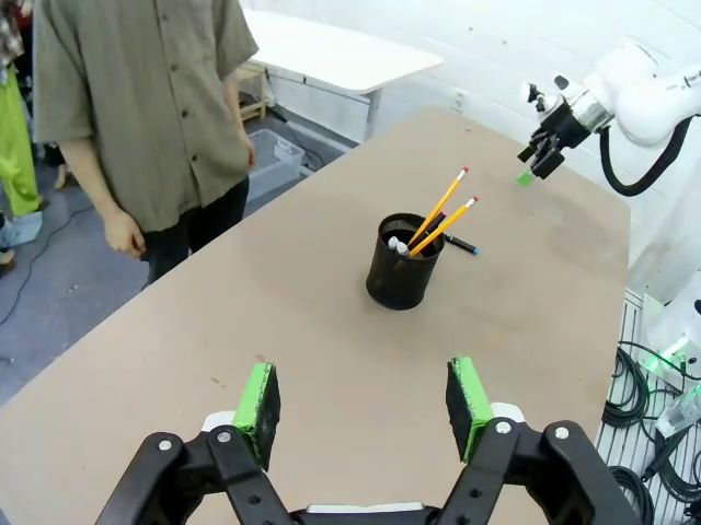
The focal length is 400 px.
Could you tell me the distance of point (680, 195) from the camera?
127.8 cm

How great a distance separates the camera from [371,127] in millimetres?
1264

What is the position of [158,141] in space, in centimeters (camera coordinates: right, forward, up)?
(-36.6, 68.1, 23.9)

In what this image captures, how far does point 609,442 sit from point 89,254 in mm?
2087

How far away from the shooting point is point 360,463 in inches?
14.64

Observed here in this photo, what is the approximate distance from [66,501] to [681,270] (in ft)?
7.249

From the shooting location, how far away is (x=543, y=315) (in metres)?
0.533

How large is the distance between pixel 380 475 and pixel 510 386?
19.8 cm

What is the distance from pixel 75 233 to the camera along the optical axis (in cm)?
173.9

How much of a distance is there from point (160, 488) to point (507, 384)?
45.2cm

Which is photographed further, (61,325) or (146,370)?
(61,325)

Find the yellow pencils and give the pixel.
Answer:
(447, 224)

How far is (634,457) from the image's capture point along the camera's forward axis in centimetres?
51.3

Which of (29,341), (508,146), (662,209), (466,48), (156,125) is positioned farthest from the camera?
(466,48)

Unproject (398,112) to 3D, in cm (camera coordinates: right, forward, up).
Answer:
(28.0, 213.2, 87.1)

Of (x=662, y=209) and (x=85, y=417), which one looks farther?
(x=662, y=209)

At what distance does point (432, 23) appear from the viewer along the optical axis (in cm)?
169.2

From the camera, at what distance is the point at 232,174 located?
0.890 meters
